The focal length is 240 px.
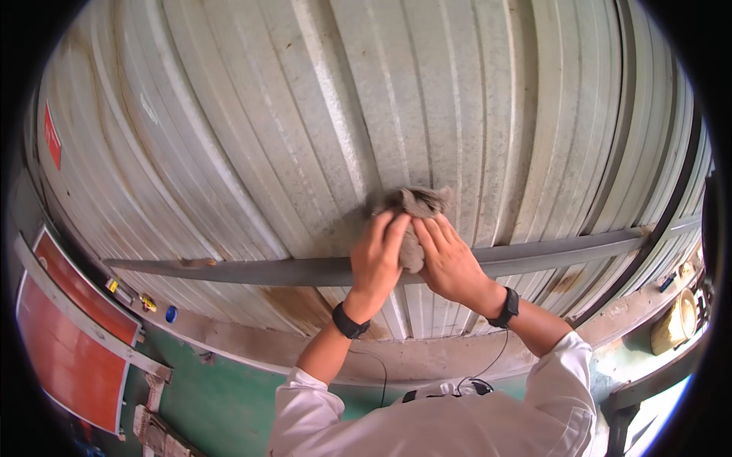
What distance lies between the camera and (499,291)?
0.287m

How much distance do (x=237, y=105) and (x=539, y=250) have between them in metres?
0.551

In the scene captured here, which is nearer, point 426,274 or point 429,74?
point 429,74

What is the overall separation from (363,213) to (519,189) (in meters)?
0.257

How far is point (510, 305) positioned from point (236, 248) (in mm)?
560

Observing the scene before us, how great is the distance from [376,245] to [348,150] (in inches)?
5.16

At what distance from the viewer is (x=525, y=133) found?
24.0 centimetres

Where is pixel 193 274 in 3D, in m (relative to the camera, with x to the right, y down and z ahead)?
(-0.551, 0.143, 0.611)

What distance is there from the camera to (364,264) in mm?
322

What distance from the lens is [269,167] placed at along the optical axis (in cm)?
32.1

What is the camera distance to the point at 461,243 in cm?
32.7

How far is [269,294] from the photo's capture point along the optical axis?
66.2 centimetres

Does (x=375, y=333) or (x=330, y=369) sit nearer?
(x=330, y=369)

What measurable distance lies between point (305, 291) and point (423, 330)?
17.10 inches

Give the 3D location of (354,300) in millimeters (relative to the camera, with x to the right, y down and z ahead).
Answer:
(-12, 104, 342)

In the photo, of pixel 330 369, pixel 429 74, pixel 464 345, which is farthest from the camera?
pixel 464 345

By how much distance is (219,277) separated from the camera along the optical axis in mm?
561

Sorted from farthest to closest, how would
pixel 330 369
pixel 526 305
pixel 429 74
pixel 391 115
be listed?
pixel 330 369
pixel 526 305
pixel 391 115
pixel 429 74

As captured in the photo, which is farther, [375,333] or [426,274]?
[375,333]

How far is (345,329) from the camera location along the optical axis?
329mm

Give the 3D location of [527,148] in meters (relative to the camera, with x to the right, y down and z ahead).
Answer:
(0.230, -0.115, 0.251)

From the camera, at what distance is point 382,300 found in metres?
0.337

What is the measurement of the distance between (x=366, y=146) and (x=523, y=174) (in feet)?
0.777
